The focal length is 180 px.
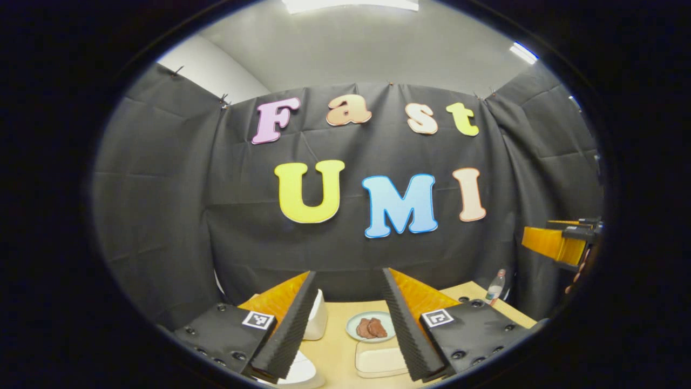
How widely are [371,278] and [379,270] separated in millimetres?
65

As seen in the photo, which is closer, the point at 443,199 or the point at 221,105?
the point at 443,199

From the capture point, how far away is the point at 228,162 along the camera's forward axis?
2.919ft

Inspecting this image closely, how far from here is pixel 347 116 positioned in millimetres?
890

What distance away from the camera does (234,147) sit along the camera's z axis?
911 mm

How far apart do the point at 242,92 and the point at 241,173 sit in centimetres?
166.1

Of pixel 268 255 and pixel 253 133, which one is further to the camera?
pixel 253 133

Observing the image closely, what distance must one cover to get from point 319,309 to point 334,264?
30.9 centimetres

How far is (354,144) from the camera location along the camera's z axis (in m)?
0.866

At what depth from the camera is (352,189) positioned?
846 millimetres

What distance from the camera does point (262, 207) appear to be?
0.852m

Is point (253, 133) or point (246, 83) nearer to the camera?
point (253, 133)

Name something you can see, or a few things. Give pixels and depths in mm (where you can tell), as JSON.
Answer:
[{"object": "clear bottle", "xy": [495, 286]}, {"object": "pale rectangular tray", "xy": [381, 360]}, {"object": "white rice cooker", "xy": [316, 315], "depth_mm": 463}, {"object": "wooden table", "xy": [335, 345]}]

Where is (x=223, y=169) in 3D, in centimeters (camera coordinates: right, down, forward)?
(-76.5, -18.5, 87.4)

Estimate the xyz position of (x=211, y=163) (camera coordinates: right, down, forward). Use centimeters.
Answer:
(-88.2, -24.4, 87.0)

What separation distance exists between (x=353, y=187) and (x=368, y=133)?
0.344 meters

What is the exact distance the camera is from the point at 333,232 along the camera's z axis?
0.828 metres

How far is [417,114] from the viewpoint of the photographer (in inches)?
33.45
